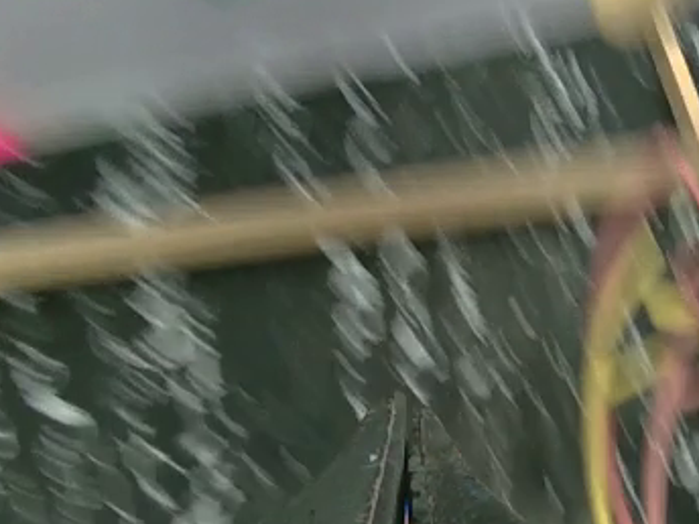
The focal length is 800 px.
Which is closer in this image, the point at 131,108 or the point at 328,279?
the point at 328,279

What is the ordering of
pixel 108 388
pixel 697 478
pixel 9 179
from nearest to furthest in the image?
pixel 697 478 < pixel 108 388 < pixel 9 179

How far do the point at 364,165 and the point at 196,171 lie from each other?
12.4cm

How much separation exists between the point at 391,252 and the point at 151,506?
9.09 inches

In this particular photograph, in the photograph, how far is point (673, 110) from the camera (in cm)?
59.9

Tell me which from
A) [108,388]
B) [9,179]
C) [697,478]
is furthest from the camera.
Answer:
[9,179]

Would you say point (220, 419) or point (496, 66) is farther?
point (496, 66)

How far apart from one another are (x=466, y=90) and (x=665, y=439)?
0.983 feet

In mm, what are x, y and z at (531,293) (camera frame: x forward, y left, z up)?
(544, -126, -22)

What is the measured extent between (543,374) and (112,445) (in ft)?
0.933

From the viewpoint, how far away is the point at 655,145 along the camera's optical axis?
585 mm

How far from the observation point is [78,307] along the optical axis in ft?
1.848

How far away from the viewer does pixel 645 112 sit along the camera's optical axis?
60.1cm

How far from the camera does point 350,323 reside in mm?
544

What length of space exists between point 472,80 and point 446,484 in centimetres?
55.8

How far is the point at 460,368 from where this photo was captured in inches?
20.62

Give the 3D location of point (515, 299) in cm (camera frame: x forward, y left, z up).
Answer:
(54.3, -11.5, -2.6)

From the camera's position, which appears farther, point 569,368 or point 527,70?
point 527,70

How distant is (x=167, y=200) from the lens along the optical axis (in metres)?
0.593

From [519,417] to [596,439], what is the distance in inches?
2.03

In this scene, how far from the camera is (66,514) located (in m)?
0.501

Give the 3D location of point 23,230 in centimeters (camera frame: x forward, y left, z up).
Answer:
(59.1, 23.2, 2.1)

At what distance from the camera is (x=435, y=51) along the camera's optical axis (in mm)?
639
